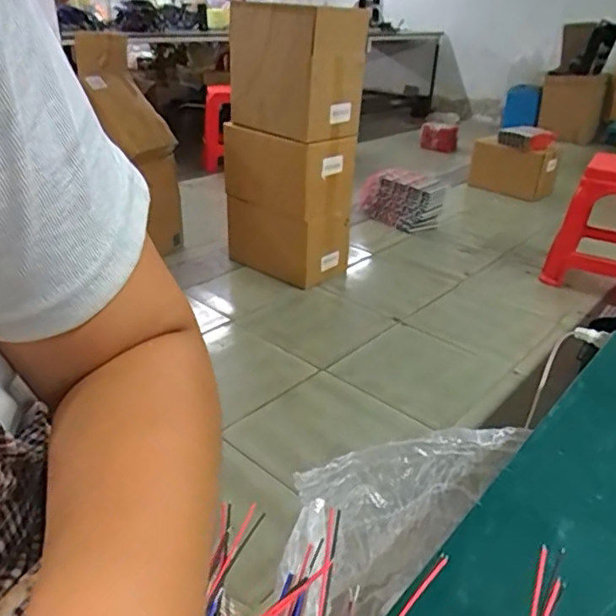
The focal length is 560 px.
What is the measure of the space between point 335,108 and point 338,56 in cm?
14.7

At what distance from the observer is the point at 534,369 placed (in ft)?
4.97

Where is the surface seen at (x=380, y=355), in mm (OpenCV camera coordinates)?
(212, 140, 1636)

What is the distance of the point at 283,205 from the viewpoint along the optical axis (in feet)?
6.07

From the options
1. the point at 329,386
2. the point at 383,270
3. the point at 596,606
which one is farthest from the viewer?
the point at 383,270

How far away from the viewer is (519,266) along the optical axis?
207.6 cm

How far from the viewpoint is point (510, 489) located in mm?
322

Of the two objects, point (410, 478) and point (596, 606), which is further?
point (410, 478)

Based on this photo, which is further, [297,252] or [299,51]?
[297,252]

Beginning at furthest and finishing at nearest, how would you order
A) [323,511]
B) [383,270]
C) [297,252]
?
[383,270] > [297,252] > [323,511]

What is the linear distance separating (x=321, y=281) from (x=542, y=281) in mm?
807

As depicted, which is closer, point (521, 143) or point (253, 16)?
point (253, 16)

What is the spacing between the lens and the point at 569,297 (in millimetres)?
1910

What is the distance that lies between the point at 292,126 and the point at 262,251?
474 mm

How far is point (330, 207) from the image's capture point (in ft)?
6.07

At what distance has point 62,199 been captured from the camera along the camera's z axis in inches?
8.35

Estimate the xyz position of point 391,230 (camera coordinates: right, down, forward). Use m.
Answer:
(0.355, -0.330, 2.373)

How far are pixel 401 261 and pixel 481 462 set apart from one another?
1.68 meters

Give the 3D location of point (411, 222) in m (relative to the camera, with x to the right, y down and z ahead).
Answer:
(0.433, -0.359, 2.327)

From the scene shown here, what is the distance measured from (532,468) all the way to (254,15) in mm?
1621

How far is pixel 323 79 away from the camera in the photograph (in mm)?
1612

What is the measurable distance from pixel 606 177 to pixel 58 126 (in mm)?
1896

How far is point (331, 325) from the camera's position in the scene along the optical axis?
1.76 meters
